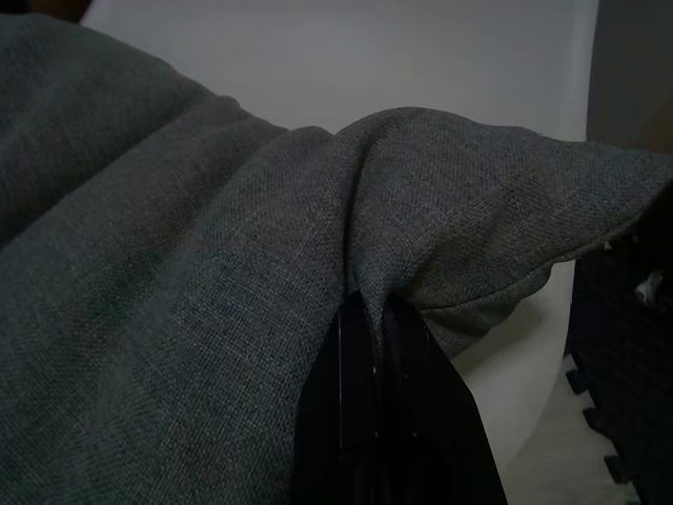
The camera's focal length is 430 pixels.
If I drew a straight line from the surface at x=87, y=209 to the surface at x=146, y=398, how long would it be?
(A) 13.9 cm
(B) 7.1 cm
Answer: B
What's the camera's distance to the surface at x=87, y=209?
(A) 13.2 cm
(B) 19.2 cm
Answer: A
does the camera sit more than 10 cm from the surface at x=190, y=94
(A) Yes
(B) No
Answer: A
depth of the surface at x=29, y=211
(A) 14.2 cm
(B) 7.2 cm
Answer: A
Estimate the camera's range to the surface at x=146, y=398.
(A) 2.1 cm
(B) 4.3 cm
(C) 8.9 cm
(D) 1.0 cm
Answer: C
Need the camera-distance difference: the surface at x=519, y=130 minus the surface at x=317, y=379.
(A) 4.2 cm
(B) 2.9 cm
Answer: A
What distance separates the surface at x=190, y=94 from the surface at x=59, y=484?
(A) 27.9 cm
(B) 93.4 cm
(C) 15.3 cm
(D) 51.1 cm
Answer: C
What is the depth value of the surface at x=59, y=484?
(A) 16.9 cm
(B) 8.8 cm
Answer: B
